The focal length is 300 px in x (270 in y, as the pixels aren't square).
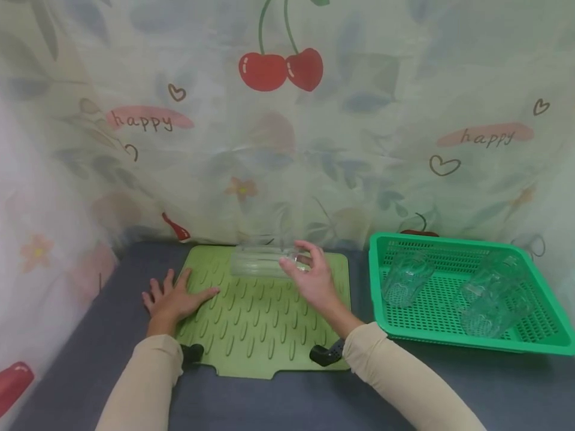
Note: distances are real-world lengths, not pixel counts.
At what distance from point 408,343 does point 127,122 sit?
28.69 inches

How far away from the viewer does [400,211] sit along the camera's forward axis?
67.9cm

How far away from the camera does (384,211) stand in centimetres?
68.3

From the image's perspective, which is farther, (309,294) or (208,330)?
(208,330)

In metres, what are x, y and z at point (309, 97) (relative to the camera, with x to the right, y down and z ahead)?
(0.039, -0.222, 0.505)

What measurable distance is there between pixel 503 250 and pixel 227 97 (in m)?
0.686

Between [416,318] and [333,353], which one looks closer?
[333,353]

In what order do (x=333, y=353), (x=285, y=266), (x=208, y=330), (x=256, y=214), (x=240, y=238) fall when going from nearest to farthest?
(x=333, y=353) < (x=285, y=266) < (x=208, y=330) < (x=256, y=214) < (x=240, y=238)

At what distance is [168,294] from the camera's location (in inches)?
25.50

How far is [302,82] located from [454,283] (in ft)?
1.890

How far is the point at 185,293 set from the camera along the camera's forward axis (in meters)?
0.651

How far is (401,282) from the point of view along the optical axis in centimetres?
63.3

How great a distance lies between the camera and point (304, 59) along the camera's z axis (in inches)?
18.32

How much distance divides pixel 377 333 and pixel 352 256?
1.208 ft

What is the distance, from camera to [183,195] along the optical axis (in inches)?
26.55

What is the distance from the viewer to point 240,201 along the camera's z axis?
684mm

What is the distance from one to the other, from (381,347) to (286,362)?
217 millimetres

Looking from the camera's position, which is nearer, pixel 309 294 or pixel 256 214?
pixel 309 294

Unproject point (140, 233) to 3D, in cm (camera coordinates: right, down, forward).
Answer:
(-39.4, 5.3, 82.3)

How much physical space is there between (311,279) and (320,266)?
1.21 inches

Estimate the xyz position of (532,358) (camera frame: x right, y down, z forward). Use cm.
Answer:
(48.7, 31.5, 56.7)

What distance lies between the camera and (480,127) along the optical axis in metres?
0.498

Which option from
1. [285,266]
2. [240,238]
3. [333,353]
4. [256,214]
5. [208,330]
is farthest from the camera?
[240,238]
